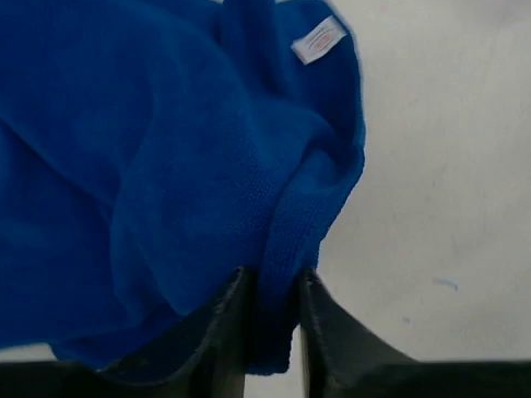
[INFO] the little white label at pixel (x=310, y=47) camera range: 251 mm
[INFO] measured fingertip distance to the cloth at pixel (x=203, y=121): 90 mm
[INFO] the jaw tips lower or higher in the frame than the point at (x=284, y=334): Higher
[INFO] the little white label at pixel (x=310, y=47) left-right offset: Right: 16 mm
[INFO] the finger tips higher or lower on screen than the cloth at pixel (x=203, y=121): Lower
